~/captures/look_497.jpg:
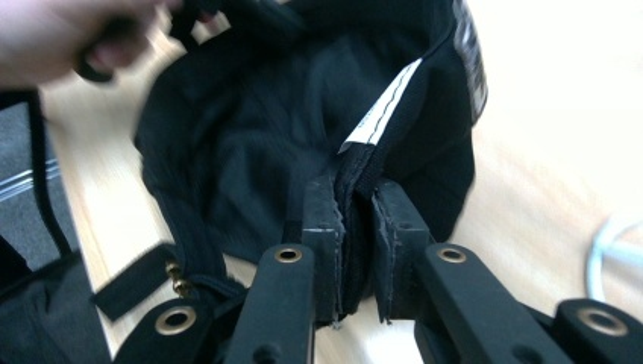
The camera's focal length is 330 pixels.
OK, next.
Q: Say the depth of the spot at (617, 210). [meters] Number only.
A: 0.188
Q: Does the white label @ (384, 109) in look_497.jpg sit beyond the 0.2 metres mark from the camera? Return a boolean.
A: false
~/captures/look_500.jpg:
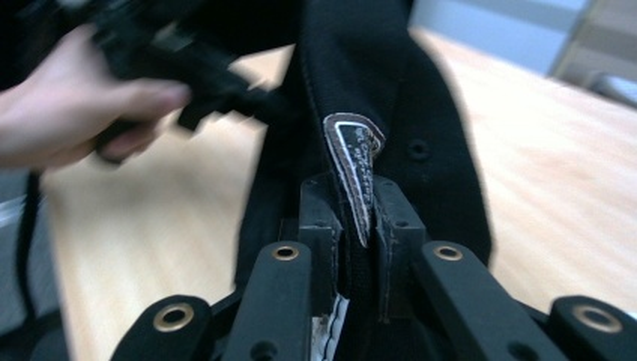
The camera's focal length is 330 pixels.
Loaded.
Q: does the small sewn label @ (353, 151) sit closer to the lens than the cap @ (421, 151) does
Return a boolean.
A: true
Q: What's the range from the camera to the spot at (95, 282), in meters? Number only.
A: 0.209
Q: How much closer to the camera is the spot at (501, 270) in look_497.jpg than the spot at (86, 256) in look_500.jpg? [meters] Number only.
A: 0.053
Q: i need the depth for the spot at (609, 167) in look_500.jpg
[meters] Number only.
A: 0.312
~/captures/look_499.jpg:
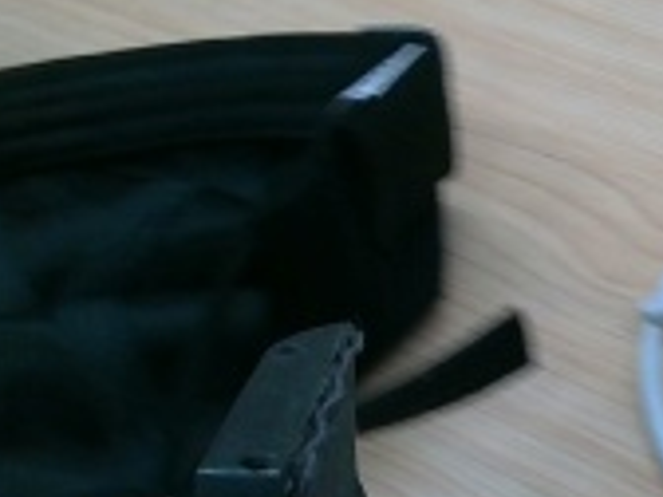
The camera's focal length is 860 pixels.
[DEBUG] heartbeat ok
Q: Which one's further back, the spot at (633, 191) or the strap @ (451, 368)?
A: spot at (633, 191)
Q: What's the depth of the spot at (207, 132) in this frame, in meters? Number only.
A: 0.268
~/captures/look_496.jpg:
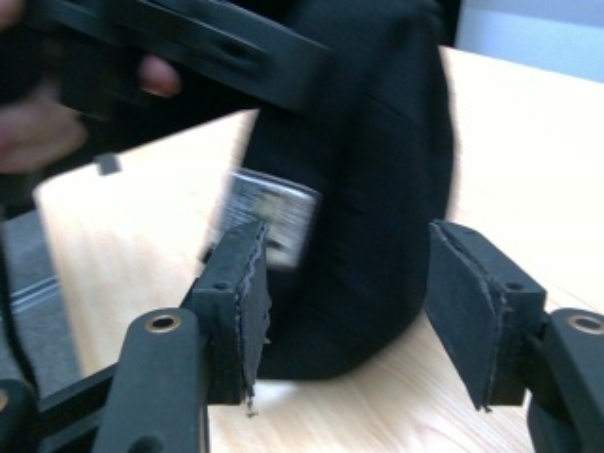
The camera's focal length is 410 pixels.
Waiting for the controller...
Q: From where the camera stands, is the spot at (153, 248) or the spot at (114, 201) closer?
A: spot at (153, 248)
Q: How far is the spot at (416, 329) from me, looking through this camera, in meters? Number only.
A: 0.240
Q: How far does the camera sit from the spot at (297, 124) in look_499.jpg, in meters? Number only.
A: 0.261
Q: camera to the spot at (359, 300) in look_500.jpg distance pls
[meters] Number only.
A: 0.090
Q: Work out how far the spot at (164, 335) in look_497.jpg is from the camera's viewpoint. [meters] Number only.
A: 0.053
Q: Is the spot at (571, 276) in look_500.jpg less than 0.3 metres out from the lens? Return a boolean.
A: true
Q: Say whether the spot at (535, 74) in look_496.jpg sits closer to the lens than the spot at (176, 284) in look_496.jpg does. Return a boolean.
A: false
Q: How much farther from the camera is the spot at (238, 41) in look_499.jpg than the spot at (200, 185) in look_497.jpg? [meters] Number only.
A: 0.067
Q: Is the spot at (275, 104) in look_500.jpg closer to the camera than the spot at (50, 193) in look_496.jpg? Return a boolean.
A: true
